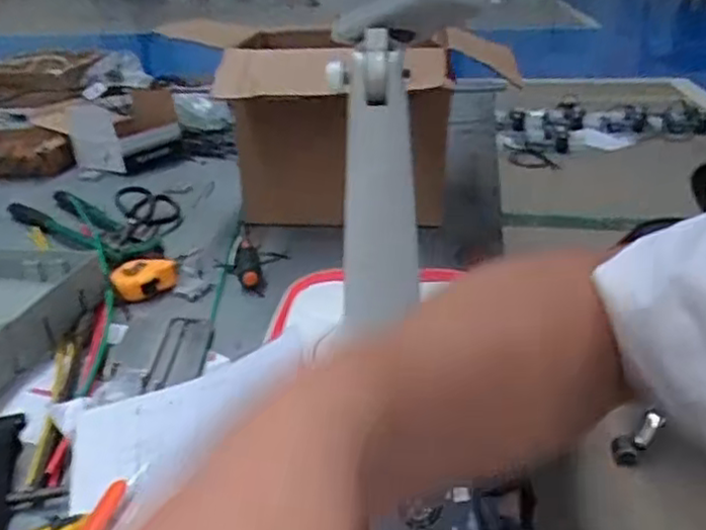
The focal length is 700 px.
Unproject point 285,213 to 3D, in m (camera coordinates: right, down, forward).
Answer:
(-0.113, -0.086, 1.172)

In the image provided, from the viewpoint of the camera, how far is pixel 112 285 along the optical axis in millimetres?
865

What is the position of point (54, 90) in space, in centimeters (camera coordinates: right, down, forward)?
(-73.4, -42.8, 170.9)

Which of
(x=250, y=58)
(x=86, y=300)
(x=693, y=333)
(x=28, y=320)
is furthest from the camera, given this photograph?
(x=250, y=58)

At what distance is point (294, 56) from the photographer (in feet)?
3.077

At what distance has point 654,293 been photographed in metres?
0.290

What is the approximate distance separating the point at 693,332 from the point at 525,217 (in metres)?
2.220

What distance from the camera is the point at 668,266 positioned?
299 mm

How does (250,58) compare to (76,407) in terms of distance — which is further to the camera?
(250,58)

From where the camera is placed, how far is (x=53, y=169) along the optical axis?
1322 mm

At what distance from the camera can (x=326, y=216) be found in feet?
3.855

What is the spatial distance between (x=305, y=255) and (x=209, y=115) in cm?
66.1

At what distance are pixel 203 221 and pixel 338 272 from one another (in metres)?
0.373

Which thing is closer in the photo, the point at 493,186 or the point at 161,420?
the point at 161,420

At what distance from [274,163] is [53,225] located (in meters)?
0.349

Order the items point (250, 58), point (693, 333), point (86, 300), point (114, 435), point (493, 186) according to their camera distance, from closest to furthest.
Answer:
point (693, 333) < point (114, 435) < point (86, 300) < point (250, 58) < point (493, 186)

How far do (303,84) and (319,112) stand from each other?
82 mm

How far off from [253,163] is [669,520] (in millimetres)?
759

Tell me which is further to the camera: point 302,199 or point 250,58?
point 302,199

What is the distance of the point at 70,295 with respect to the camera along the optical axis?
31.29 inches

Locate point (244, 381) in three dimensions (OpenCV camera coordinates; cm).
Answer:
(-9.4, 10.1, 60.4)

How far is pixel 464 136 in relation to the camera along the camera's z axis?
152.8 cm

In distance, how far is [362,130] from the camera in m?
0.566
